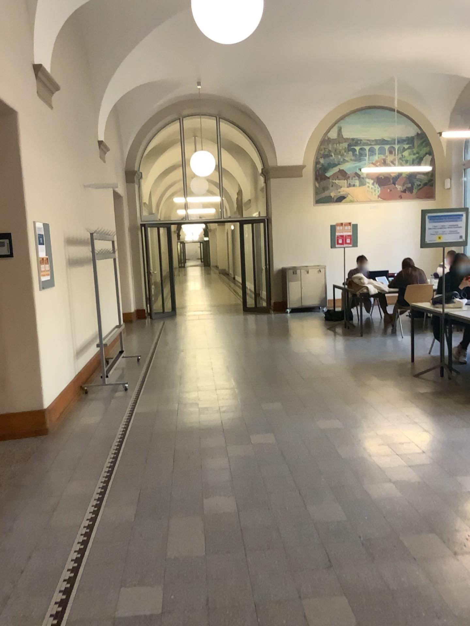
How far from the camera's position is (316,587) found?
7.63 feet

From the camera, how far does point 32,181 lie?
468 cm

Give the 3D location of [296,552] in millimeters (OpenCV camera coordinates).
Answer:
(308, 1221, 2584)

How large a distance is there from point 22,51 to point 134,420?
3.26m

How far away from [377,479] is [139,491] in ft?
4.93

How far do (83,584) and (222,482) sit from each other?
116 centimetres

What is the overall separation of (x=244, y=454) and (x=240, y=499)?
65 centimetres

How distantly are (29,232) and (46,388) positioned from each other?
4.65 ft

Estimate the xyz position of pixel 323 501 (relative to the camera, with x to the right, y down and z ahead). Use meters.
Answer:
(0.52, 1.15, 3.06)

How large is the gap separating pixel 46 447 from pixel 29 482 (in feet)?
1.95

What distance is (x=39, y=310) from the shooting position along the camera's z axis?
4578 mm

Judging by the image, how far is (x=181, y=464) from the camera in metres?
3.67

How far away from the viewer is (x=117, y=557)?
2.61 m

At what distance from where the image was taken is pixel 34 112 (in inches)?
191

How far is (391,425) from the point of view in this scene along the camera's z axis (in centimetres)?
422

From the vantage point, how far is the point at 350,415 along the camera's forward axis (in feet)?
14.8

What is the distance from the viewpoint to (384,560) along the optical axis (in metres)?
2.49

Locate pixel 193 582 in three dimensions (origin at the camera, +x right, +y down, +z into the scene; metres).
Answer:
(-0.19, 1.27, 2.39)
